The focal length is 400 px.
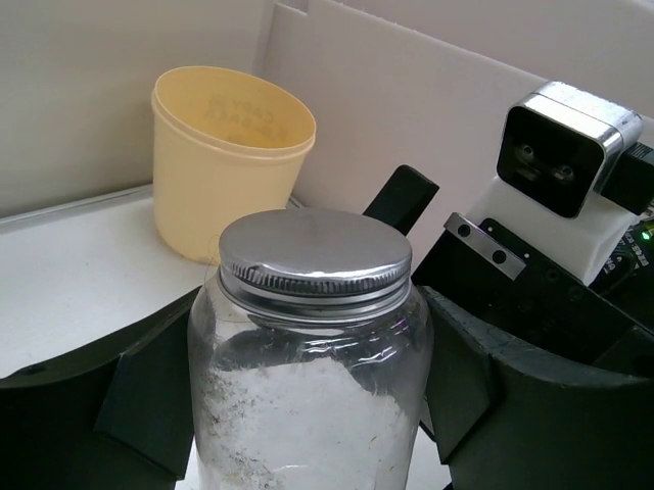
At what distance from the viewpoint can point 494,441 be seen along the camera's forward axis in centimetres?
7.6

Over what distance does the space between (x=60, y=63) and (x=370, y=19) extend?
0.463 metres

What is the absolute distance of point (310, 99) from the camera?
30.89 inches

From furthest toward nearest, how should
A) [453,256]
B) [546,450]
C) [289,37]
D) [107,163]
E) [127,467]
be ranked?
[289,37]
[107,163]
[453,256]
[127,467]
[546,450]

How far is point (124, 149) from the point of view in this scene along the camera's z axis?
27.46 inches

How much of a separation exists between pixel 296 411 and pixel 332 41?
2.413 ft

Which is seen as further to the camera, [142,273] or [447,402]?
[142,273]

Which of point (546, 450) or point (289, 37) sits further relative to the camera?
point (289, 37)

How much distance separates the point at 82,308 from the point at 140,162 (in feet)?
1.044

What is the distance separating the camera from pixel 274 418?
98 mm

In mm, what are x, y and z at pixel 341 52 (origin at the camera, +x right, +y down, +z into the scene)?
(21, -351, 703)

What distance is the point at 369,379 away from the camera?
0.322 feet

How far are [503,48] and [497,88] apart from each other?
0.064 m

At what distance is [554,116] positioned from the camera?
141 millimetres

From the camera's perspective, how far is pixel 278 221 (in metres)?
0.118

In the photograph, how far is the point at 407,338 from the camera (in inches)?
4.11

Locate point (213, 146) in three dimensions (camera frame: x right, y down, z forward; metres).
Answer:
(-0.146, -0.130, 0.497)

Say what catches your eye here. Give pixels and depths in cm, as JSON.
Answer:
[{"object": "bottle", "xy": [312, 337], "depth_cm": 9.4}]
